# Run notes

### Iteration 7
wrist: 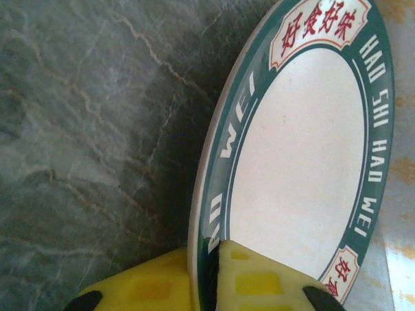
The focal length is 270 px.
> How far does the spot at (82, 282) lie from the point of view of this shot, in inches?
2.7
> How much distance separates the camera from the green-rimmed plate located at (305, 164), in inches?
5.2
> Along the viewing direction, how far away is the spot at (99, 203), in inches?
2.7

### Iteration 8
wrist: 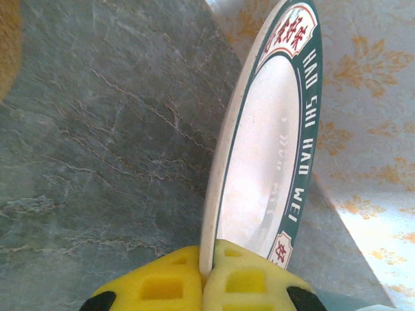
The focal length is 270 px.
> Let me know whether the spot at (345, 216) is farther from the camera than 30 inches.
Nope
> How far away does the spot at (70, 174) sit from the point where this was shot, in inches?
6.0
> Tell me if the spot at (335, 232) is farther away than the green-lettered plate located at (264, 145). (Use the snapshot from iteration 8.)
Yep

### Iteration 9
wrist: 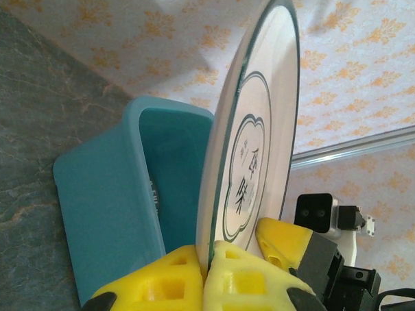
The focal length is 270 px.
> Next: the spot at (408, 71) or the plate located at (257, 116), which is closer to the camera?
plate located at (257, 116)

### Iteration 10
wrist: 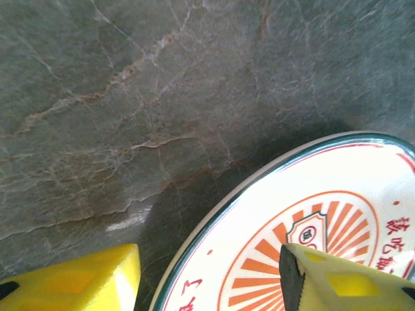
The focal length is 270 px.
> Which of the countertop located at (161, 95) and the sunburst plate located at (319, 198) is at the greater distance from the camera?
sunburst plate
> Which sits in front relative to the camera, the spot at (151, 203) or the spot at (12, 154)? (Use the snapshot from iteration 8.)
spot at (12, 154)
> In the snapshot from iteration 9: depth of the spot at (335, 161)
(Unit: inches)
33.0
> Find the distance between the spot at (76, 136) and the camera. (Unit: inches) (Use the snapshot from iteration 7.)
2.5
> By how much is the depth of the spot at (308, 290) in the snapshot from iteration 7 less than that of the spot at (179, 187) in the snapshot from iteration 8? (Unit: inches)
5.6
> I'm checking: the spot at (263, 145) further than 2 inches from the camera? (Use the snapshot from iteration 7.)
Yep
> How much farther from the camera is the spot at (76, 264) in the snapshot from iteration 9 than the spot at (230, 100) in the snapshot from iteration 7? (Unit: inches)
11.1
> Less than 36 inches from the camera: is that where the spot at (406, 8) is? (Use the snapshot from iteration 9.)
Yep
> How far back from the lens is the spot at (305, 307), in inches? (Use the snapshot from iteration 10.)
2.7
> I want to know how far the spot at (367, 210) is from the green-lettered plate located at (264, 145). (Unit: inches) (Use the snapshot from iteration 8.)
11.1
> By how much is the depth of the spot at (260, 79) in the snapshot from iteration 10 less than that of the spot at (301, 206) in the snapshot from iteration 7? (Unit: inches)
1.2
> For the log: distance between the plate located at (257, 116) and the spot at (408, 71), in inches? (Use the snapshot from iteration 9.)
22.0
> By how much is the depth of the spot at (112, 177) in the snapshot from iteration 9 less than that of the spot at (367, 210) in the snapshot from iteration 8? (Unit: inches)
2.6
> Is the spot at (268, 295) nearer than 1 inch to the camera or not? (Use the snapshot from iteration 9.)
Nope
